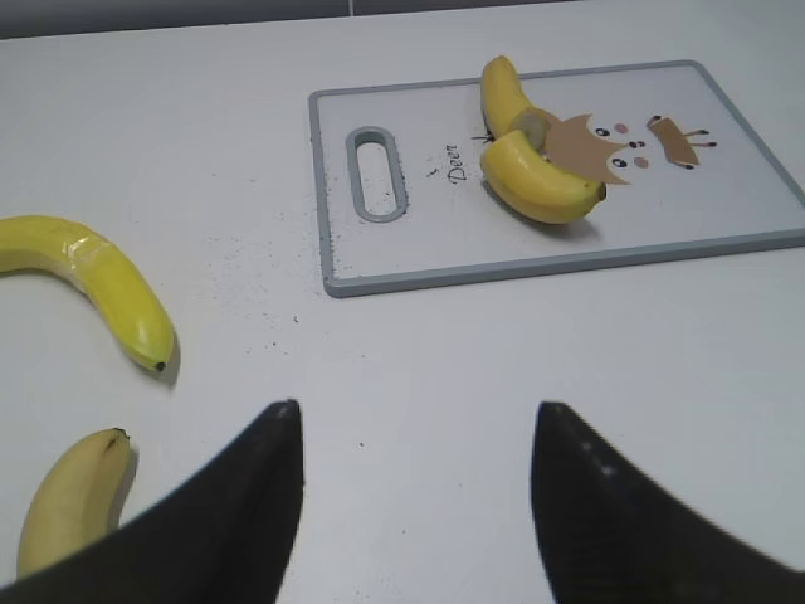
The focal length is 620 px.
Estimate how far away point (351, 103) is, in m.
0.536
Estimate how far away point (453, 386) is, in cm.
36.7
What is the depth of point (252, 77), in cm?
57.1
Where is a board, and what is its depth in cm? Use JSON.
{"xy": [379, 252], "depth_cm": 42.8}
